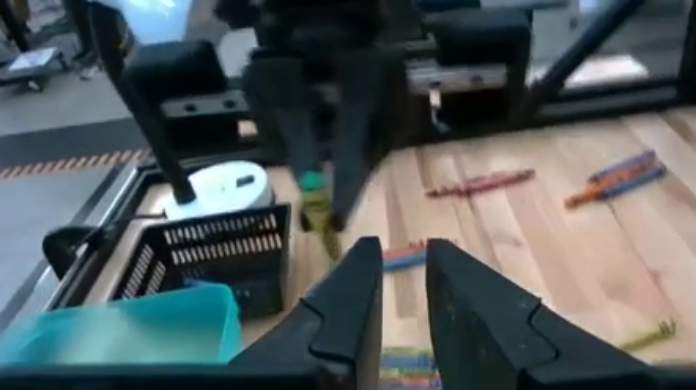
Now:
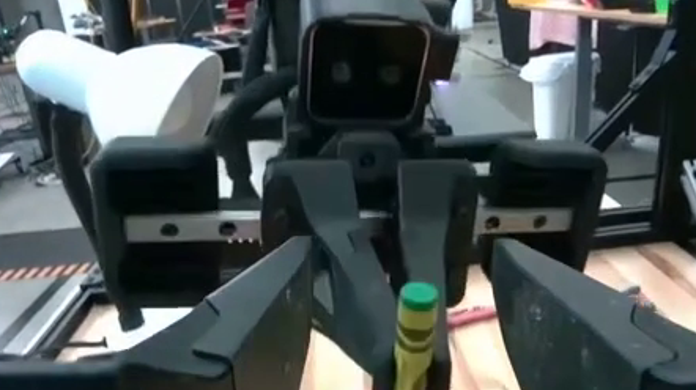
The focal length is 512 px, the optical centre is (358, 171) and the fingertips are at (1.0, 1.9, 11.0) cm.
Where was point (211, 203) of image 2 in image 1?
[219, 83]
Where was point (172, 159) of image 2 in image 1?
[181, 65]
